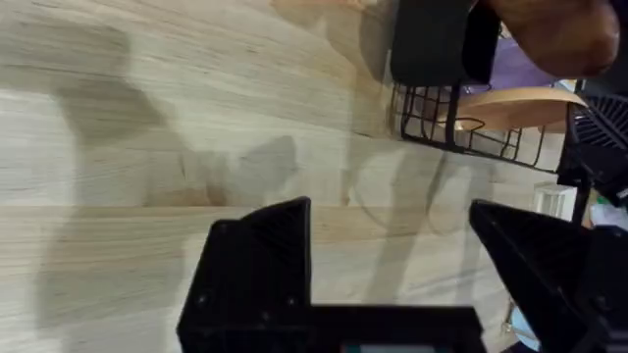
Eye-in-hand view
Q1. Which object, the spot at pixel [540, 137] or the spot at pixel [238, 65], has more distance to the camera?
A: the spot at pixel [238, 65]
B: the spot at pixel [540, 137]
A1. B

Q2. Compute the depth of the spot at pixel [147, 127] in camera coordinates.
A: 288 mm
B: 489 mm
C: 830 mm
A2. A

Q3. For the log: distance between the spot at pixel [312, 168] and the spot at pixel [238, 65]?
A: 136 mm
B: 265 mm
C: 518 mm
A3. A

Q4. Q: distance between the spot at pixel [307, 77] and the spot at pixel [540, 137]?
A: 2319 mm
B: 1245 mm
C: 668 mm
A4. C

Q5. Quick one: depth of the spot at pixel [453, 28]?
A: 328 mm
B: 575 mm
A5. A

